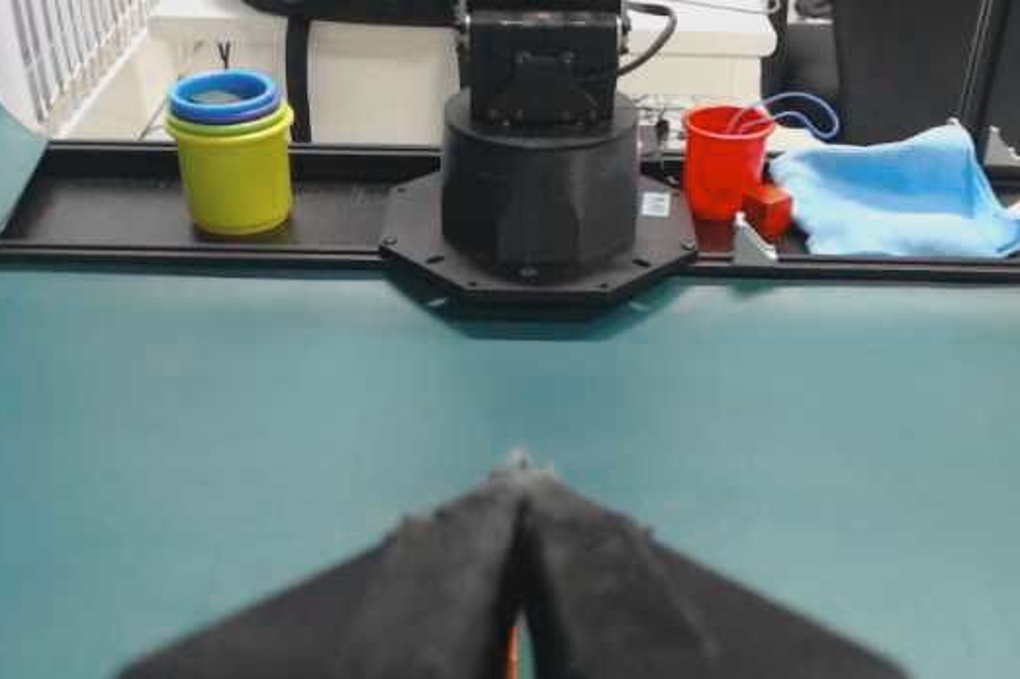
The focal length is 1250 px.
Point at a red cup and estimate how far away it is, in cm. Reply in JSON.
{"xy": [725, 165], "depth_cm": 80.6}
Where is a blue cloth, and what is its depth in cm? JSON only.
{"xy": [917, 196], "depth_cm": 83.3}
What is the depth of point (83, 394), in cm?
67.2
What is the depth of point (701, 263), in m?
0.79
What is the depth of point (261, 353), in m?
0.71
